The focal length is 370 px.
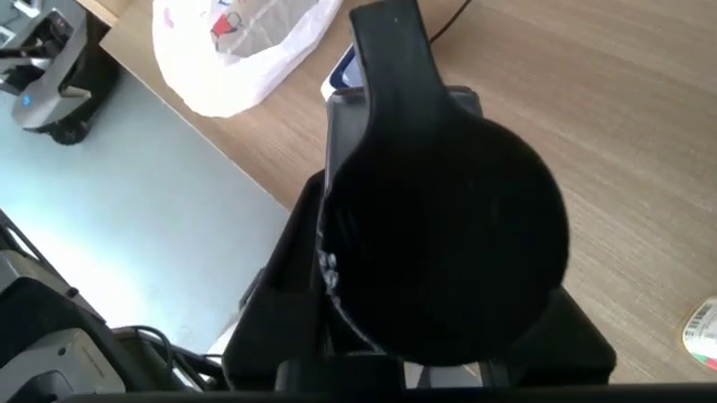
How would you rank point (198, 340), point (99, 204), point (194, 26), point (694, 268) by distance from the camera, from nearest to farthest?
1. point (694, 268)
2. point (194, 26)
3. point (198, 340)
4. point (99, 204)

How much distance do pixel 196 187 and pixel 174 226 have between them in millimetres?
183

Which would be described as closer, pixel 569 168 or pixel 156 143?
pixel 569 168

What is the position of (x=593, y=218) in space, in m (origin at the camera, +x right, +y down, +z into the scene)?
(0.232, 0.019, 0.361)

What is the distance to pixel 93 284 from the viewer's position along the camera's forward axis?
151.8 cm

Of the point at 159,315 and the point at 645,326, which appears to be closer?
the point at 645,326

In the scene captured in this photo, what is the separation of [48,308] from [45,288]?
0.022 m

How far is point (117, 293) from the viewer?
1.474 m

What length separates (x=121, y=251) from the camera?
1529mm

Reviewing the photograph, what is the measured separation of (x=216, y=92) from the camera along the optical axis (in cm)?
46.4

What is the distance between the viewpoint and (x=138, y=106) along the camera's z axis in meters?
1.745

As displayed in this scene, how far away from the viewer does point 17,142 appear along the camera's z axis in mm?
1919

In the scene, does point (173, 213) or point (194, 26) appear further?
point (173, 213)

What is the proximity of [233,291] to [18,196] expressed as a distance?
53.47 inches

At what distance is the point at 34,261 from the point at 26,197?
186.2 cm

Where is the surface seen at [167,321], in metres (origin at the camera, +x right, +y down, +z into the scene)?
(-0.723, 0.462, 1.376)

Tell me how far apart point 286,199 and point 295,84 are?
0.573 feet

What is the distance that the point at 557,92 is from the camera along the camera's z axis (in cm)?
40.6

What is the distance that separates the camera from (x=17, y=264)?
383 mm

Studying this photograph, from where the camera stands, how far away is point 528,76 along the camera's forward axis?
421 millimetres

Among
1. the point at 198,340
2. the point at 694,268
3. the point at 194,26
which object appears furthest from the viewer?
the point at 198,340

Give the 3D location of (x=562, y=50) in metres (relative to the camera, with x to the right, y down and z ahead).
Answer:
(0.233, -0.170, 0.417)

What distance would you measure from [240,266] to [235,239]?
4.41 inches
